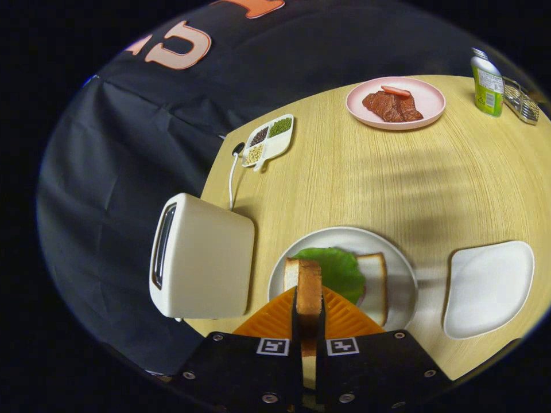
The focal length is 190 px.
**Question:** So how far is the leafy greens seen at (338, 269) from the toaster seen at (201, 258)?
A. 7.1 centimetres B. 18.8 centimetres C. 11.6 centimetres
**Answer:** B. 18.8 centimetres

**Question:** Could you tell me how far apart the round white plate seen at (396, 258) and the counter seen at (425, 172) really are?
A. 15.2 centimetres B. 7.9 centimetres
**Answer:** A. 15.2 centimetres

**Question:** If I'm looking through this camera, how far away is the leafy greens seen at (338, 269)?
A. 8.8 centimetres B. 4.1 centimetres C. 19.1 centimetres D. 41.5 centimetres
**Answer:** C. 19.1 centimetres

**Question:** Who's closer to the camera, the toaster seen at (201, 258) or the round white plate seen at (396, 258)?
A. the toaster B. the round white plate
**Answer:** B. the round white plate

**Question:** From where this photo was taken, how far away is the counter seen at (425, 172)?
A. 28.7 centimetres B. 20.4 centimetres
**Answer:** B. 20.4 centimetres

